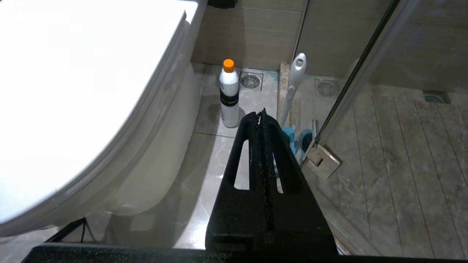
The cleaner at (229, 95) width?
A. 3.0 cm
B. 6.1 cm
B
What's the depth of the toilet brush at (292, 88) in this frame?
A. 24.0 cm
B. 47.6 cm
B
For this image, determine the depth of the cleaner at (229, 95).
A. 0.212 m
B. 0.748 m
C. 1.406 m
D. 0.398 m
B
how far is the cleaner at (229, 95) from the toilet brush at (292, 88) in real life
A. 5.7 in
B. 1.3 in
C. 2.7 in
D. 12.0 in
D
